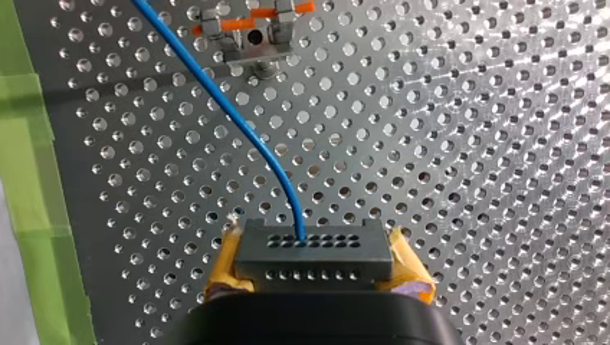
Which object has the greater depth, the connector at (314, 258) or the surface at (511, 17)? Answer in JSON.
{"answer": "surface at (511, 17)"}
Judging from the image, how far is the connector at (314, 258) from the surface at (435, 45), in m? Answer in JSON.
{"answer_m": 0.242}
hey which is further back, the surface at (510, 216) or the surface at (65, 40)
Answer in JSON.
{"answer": "surface at (510, 216)"}
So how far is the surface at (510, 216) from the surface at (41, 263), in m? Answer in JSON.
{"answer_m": 0.353}
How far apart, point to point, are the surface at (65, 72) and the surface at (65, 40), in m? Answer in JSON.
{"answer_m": 0.021}
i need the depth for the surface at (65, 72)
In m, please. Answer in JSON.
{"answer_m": 0.294}
